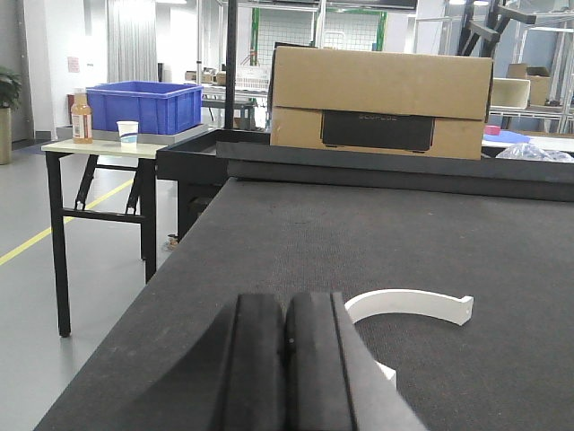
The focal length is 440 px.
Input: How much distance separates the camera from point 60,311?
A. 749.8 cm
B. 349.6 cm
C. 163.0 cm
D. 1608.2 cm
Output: C
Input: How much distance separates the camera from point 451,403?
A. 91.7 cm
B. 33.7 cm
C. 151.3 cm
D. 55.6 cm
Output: B
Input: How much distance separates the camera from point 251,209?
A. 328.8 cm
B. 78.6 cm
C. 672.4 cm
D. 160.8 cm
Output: B
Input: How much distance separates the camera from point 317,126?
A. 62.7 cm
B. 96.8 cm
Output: B
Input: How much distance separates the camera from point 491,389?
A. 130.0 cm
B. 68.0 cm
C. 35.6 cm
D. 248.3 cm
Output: C
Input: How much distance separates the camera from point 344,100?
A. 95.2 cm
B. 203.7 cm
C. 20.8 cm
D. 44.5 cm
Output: A
